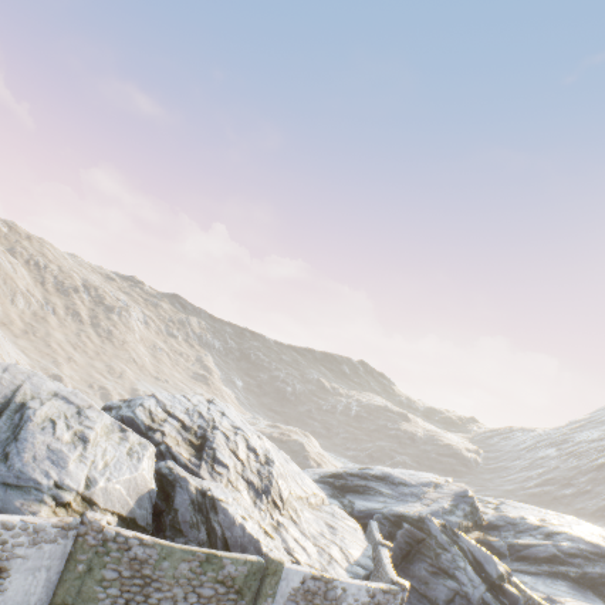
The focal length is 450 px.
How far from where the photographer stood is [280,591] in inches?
620

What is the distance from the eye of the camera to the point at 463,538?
28309mm

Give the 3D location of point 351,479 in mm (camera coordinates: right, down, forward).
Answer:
(3747, 14686, 38540)

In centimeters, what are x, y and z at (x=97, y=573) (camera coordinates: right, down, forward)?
(-608, 794, 1288)

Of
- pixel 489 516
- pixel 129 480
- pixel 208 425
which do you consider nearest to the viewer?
pixel 129 480

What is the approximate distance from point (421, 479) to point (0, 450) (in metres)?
31.8

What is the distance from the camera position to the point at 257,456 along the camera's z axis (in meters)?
26.4

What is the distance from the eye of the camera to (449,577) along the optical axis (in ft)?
84.6

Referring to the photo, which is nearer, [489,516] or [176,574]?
[176,574]

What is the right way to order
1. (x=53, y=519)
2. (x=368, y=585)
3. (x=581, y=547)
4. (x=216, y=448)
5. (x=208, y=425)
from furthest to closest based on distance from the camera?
1. (x=581, y=547)
2. (x=208, y=425)
3. (x=216, y=448)
4. (x=368, y=585)
5. (x=53, y=519)

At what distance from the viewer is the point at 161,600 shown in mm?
13760

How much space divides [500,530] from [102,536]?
32.6m

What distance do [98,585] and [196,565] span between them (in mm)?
2964

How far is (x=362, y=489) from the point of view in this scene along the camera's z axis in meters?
36.6

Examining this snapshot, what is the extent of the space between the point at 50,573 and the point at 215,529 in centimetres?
628

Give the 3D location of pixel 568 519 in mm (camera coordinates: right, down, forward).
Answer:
(20981, 17412, 39276)

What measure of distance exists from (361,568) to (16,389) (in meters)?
18.1

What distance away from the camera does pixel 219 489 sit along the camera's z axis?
19.7m

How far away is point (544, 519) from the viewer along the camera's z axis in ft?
126

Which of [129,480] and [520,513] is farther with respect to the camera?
[520,513]

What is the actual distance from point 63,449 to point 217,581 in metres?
6.80

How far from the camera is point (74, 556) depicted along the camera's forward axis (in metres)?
12.6
